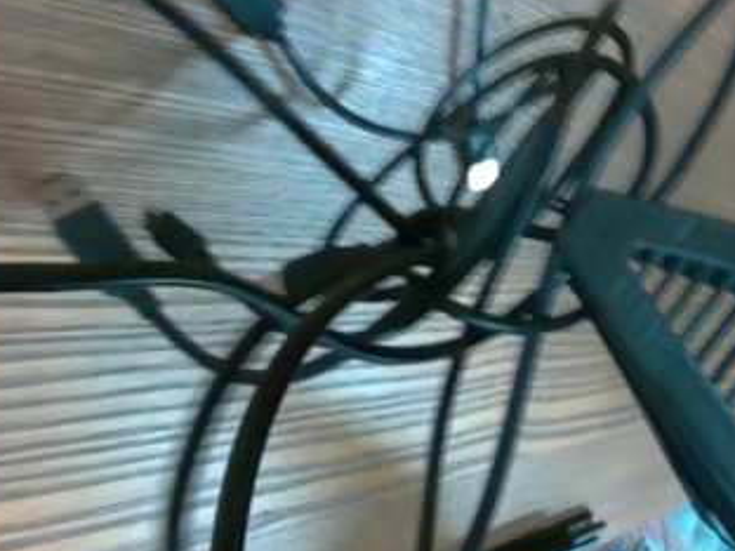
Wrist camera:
nearest pick (pixel (524, 24), pixel (436, 521)): pixel (524, 24)
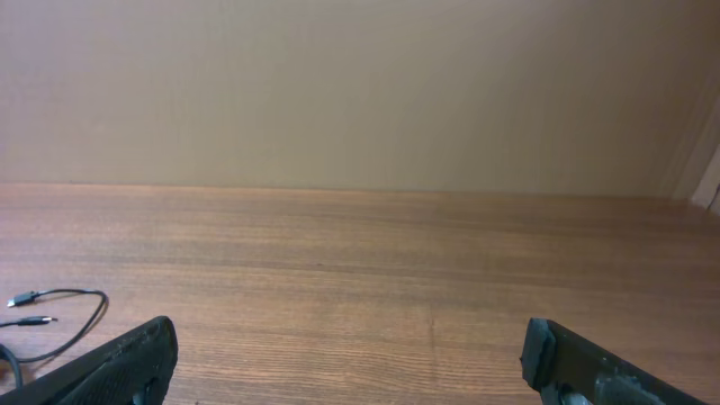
nearest pick (pixel (602, 273), pixel (626, 320)): pixel (626, 320)
